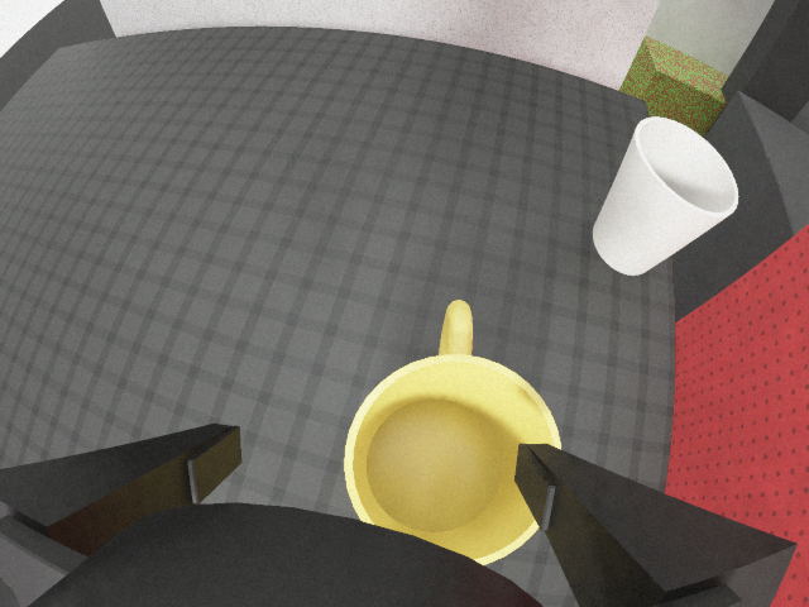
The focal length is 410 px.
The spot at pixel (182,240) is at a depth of 26.8 centimetres.
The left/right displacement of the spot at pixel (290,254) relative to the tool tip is 7.1 centimetres to the left.
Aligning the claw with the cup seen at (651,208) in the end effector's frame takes 14.7 centimetres to the right and 10.1 centimetres up.
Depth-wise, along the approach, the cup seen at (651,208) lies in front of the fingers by 8.4 centimetres.
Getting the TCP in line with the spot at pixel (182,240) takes 15.7 centimetres to the left and 9.1 centimetres up.
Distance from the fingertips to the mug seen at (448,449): 10.4 centimetres.
